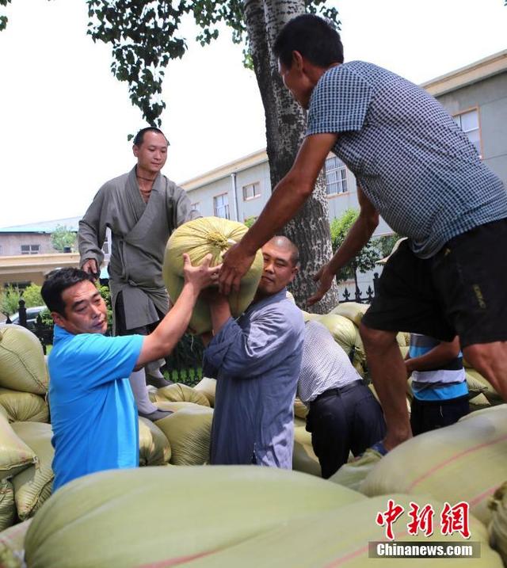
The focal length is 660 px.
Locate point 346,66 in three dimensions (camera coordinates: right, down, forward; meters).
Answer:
(0.30, -0.70, 2.11)

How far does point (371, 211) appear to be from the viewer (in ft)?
8.98

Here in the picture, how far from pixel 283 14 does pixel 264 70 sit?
0.63 metres

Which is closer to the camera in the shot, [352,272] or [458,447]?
[458,447]

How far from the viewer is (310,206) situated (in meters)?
5.53

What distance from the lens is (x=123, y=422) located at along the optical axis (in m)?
2.39

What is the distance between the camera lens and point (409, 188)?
2.02 m

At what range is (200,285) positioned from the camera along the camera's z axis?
233 centimetres

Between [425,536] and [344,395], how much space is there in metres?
2.25

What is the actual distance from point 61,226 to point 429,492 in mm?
55140

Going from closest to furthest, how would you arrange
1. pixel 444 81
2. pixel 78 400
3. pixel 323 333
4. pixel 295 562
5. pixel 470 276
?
pixel 295 562, pixel 470 276, pixel 78 400, pixel 323 333, pixel 444 81

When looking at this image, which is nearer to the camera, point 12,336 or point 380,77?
point 380,77

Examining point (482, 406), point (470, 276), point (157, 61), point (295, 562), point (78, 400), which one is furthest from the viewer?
point (157, 61)

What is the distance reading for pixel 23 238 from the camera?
5053 centimetres

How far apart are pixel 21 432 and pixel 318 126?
2.38 meters

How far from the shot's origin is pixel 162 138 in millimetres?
3916

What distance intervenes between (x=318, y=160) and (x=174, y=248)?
0.64 metres

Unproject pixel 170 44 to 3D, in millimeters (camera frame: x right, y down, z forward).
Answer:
(-1026, -2964, 8180)

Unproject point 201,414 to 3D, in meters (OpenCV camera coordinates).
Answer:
(-0.30, 0.75, 3.79)

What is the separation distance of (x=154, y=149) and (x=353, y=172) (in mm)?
2030

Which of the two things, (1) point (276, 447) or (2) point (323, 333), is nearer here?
(1) point (276, 447)

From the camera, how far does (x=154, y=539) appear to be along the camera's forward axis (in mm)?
1062

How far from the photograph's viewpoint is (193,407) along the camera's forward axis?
3.96 meters
